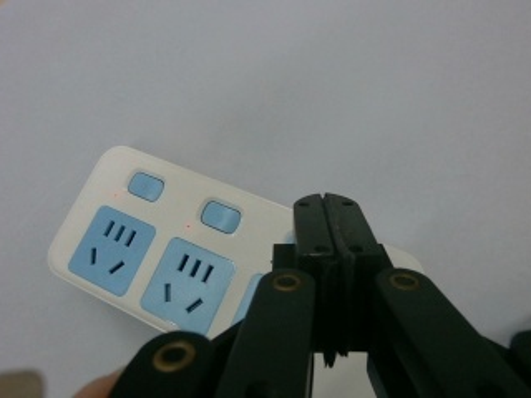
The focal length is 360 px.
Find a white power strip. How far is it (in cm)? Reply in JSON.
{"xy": [168, 236], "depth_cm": 16.7}
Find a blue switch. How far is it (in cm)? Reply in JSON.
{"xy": [219, 216], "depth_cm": 16.7}
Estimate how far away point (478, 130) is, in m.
0.19
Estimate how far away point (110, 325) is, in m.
0.19
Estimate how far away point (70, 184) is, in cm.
21.8
